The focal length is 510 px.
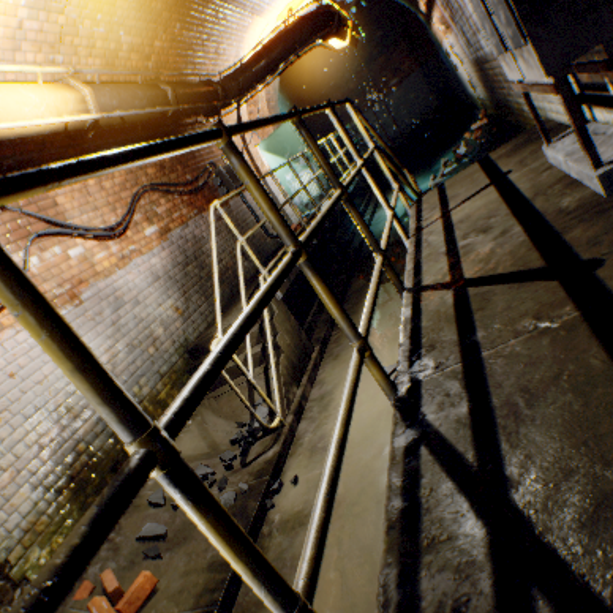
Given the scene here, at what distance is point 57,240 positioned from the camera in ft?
17.7

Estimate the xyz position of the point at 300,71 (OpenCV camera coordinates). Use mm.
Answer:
(-325, -8103, 19155)

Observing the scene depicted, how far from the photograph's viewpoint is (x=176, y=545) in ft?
12.3

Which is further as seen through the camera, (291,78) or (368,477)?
(291,78)

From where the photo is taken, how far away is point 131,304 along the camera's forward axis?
19.6 feet

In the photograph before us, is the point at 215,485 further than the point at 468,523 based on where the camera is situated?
Yes

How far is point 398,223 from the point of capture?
437 centimetres

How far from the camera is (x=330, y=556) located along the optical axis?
2.95 meters

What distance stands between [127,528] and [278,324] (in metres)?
2.73

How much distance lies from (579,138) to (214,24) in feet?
26.8

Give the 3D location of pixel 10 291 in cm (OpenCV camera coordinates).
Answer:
(-46, -2, 75)

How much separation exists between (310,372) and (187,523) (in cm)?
232

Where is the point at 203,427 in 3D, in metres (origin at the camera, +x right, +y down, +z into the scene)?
(-1.15, 1.35, 5.37)

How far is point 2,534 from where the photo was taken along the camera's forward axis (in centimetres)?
339

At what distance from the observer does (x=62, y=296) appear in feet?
16.7

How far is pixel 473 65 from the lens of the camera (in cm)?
909

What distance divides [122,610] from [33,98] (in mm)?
4279

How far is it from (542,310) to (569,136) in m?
2.08

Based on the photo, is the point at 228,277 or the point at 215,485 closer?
the point at 215,485

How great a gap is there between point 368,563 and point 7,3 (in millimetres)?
5519

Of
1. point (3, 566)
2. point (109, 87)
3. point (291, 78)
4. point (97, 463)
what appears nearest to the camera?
point (3, 566)

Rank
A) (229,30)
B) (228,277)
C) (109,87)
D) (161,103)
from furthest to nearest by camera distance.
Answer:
(229,30) > (228,277) > (161,103) > (109,87)

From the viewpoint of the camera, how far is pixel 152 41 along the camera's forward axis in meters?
7.50
